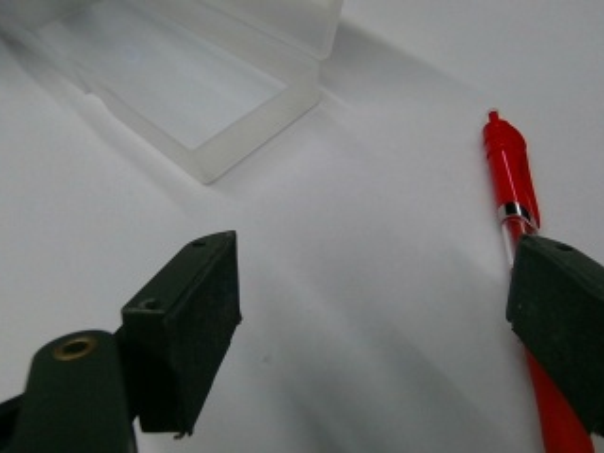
Point (295, 251) appears at a camera distance of 0.149 m.
Taking depth into account, point (470, 284) and the red pen near (512, 180) are 0.045 m apart.
Checking point (470, 284) against point (397, 199), the farther from the camera turns out to be point (397, 199).
In this image, the depth of the red pen near (512, 180) is roughly 0.148 m.
Relative to the camera, point (185, 112) sits at a depth of 0.194 m.
The direct distance between point (244, 248) and point (199, 140) works out to 0.061 m.
